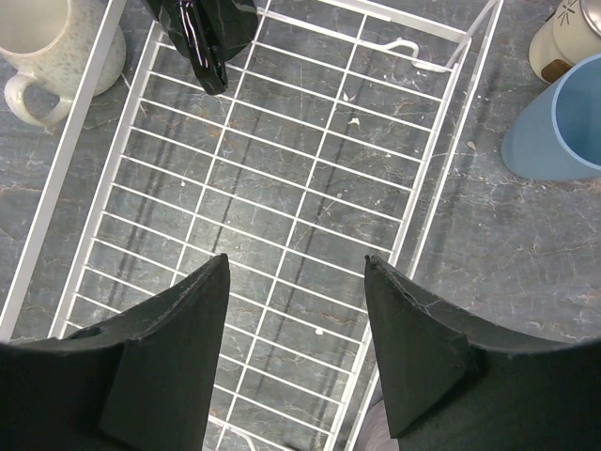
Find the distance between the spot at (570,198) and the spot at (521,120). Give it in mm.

roughly 105 millimeters

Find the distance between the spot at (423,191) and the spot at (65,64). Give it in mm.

roughly 333 millimeters

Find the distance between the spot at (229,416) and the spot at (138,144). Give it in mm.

roughly 284 millimeters

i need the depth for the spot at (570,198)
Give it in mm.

roughly 332 millimeters

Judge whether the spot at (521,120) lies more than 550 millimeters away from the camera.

nope

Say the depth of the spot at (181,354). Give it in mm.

roughly 89 millimeters

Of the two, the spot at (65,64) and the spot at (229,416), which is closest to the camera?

the spot at (65,64)

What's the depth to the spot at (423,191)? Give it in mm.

roughly 344 millimeters

